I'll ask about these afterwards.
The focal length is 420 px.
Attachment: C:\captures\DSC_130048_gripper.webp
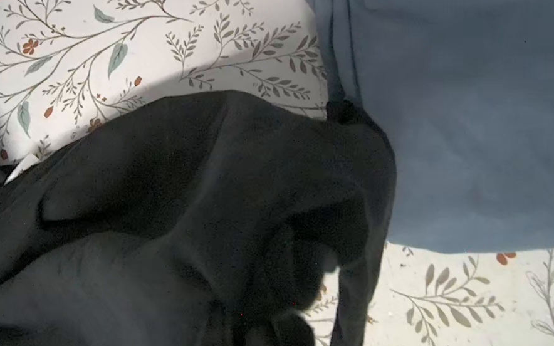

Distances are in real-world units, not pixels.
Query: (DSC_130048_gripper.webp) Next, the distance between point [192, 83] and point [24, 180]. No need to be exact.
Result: 0.15 metres
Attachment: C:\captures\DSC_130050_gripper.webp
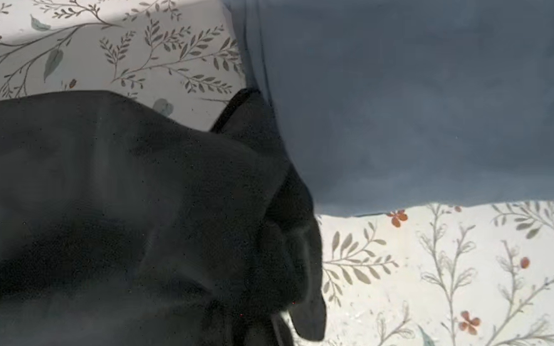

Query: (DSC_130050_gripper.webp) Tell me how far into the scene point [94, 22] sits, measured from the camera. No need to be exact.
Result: 0.38 metres
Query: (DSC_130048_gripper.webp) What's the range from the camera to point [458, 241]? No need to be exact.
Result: 0.28 metres
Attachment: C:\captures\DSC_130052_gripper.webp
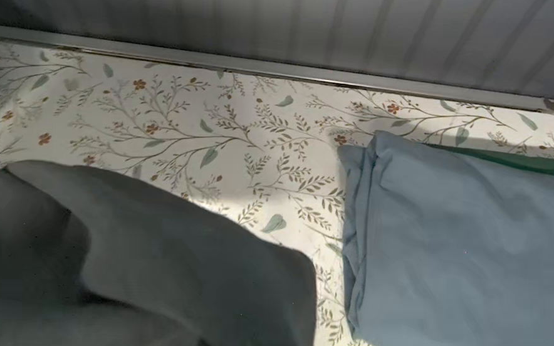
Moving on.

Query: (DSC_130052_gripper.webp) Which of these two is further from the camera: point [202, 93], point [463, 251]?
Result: Point [202, 93]
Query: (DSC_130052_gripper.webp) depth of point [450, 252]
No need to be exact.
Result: 0.47 metres
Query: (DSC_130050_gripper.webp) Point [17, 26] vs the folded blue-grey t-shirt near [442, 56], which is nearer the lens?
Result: The folded blue-grey t-shirt near [442, 56]
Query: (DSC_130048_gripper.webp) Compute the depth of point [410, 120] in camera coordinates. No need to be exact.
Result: 0.27 metres
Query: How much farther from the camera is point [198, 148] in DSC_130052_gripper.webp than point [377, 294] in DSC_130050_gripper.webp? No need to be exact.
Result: 0.23 metres
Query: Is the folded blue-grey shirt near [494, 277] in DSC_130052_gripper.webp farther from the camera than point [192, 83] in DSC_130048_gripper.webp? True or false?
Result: True
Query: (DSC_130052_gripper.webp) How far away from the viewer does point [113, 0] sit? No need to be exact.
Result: 0.58 metres
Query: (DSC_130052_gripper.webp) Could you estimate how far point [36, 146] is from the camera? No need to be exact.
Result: 0.55 metres
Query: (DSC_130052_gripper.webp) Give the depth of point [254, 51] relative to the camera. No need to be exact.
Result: 0.64 metres
